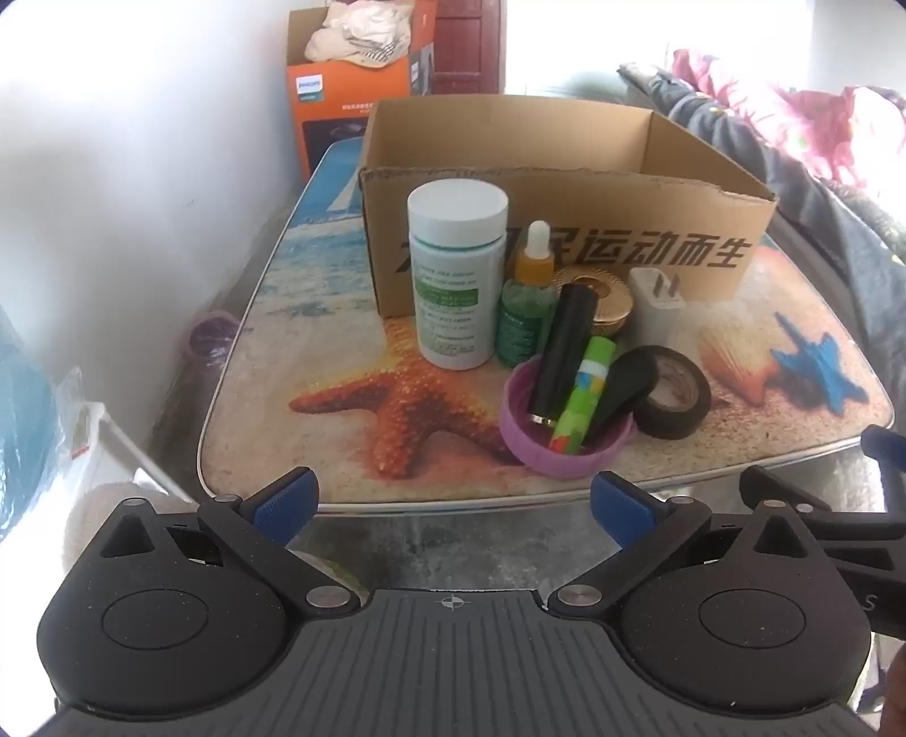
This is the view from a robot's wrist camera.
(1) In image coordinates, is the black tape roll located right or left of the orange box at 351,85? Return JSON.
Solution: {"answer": "right"}
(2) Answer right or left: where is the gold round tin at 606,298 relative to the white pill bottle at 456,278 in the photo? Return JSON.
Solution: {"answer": "right"}
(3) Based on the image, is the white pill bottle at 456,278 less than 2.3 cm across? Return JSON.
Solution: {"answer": false}
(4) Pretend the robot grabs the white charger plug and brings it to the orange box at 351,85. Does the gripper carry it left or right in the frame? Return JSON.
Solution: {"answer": "left"}
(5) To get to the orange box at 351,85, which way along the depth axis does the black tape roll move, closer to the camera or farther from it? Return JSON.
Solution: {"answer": "farther"}
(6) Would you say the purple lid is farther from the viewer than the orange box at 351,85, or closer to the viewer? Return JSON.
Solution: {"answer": "closer"}
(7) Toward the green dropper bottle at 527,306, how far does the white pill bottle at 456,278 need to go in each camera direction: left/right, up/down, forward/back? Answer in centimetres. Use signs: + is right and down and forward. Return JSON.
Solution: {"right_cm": 3.8, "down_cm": 1.1, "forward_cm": 1.6}
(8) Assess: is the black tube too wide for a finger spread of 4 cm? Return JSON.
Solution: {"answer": false}
